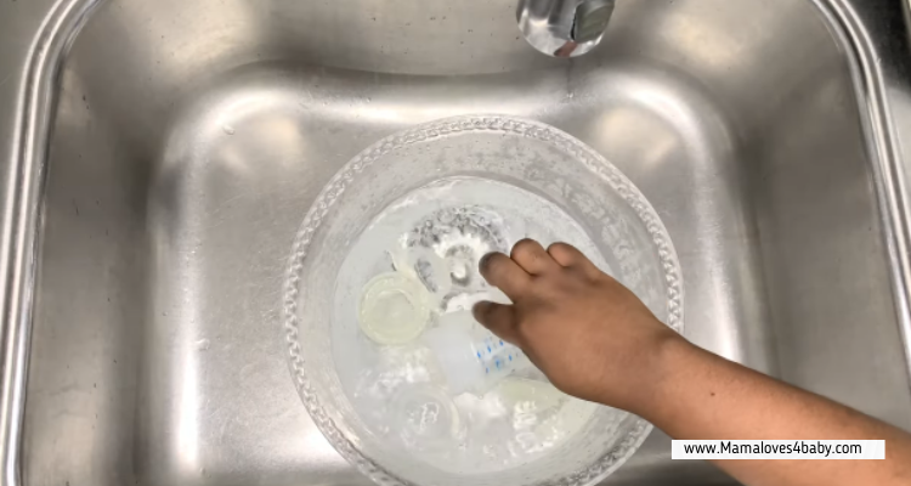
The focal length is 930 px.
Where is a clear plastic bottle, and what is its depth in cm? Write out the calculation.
Pixel: (471, 354)
Opposite edges: (428, 331), (520, 371)
Size in pixels = √((520 − 428)² + (371 − 331)²) = 100 px
Physical size ≈ 7.5 cm
Distance = focal length × physical size ÷ size in pixels = 930 × 7.5 ÷ 100 = 69.8 cm
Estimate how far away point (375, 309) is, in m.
0.696
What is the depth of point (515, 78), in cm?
76.0
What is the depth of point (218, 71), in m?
0.737
